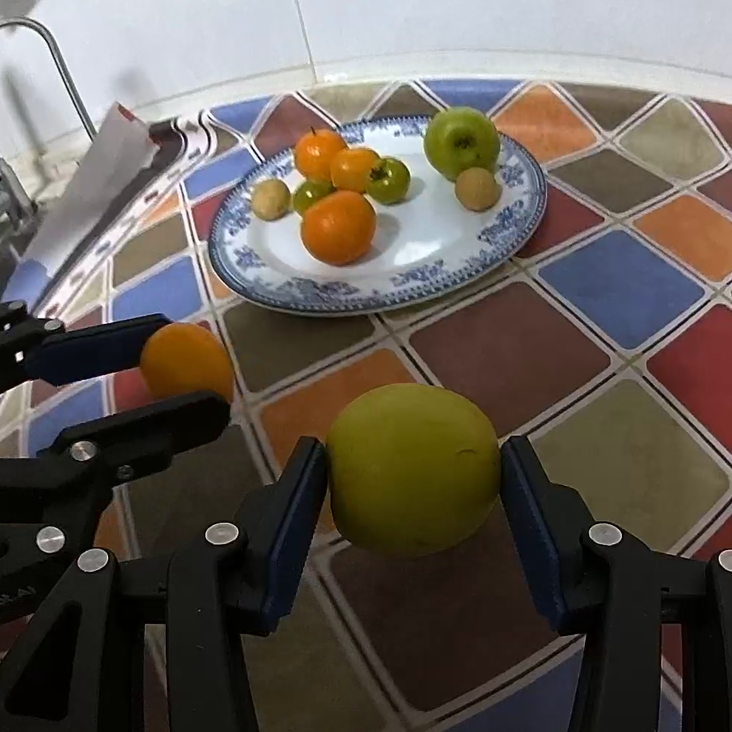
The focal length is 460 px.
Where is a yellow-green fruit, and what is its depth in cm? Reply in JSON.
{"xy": [412, 469], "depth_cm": 10.4}
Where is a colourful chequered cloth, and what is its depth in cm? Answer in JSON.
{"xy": [664, 333], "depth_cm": 19.2}
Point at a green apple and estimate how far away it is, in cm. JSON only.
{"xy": [461, 141], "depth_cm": 26.5}
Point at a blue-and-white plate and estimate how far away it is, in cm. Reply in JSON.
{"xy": [273, 274], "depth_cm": 24.3}
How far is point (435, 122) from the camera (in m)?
0.272
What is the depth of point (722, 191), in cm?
26.2
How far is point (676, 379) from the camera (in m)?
0.175
